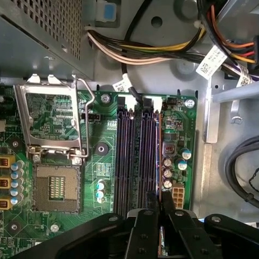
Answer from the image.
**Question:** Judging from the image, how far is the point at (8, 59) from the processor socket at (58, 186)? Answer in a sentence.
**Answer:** The 3D distance between the point at (8, 59) and the processor socket at (58, 186) comes to 4.4 inches.

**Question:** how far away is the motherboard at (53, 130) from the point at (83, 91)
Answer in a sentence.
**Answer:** The segment joining the point at (83, 91) and the motherboard at (53, 130) has a length of 1.7 inches.

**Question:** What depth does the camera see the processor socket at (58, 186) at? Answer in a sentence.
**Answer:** The distance between the camera and the processor socket at (58, 186) comes out to 7.5 inches.

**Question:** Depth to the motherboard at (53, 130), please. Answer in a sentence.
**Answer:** In camera coordinates, the motherboard at (53, 130) has a depth of 7.5 inches.

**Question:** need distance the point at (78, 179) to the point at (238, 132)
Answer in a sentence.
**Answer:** Between the point at (78, 179) and the point at (238, 132), the distance is 6.0 inches.

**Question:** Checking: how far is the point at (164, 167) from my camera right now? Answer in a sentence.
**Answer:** The scene depth at the point at (164, 167) is 7.1 inches.

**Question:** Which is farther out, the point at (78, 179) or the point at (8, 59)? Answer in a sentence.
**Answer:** In terms of distance to the camera, between the point at (78, 179) and the point at (8, 59) the larger belongs to the point at (78, 179).

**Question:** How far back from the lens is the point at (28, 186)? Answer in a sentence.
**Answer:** The range from the camera to the point at (28, 186) is 7.6 inches.

